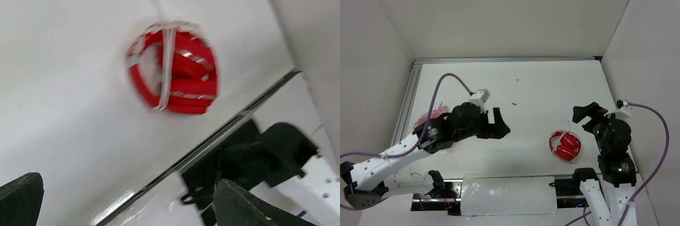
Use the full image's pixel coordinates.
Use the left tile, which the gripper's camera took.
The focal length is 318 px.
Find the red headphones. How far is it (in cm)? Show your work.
Position in the image: (173, 71)
Edges: (172, 26), (172, 112)
Size in pixels = 112 - 26 = 86 px
Actual size ~ 12.1 cm
Distance = focal length * actual size / size in pixels = 318 * 12.1 / 86 = 44.7 cm
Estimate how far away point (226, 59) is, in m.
0.581
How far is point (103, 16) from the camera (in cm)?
45.7
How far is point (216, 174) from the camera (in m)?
0.539
